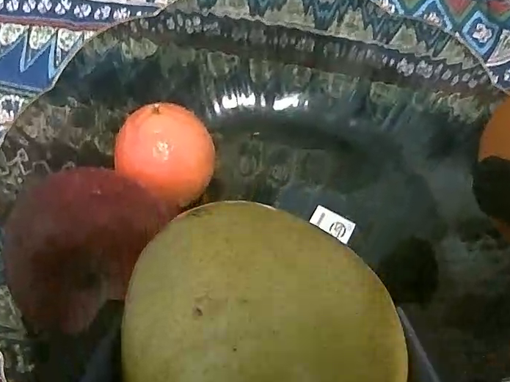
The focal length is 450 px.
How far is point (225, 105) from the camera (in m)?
0.233
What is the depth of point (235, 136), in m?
0.228
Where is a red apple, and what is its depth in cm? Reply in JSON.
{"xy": [76, 232], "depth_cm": 13.2}
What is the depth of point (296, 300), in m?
0.085
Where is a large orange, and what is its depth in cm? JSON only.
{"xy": [161, 142], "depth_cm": 18.1}
